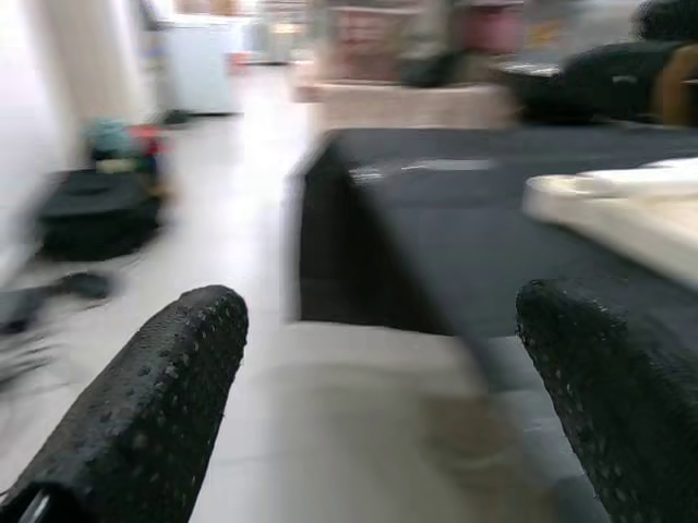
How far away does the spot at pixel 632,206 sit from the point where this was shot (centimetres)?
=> Estimated at 41.7 cm.
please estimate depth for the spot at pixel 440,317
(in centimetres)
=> Around 32.1 cm.
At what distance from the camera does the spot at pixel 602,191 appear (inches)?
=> Roughly 17.3 in.
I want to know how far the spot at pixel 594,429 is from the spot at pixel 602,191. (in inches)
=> Just about 16.9 in.
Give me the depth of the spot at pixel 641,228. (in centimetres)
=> About 38.8 cm.
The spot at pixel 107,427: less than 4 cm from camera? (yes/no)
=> No
